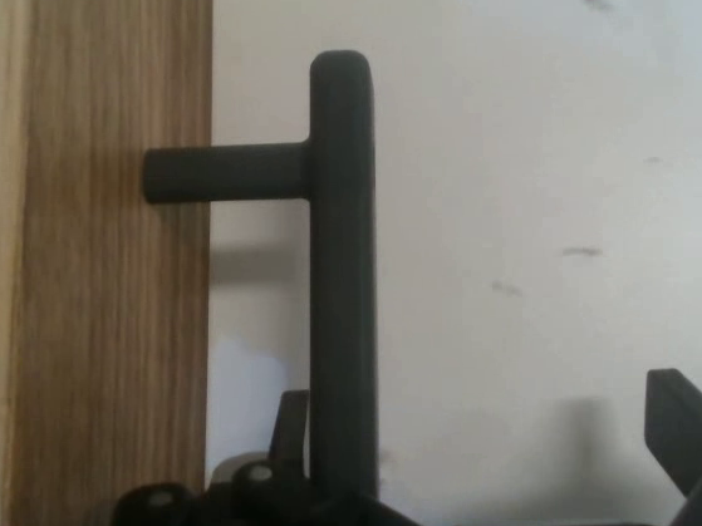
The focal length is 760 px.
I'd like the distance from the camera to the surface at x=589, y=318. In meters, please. 0.236
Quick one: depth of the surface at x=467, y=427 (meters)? 0.235
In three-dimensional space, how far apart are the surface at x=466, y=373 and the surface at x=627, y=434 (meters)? 0.050
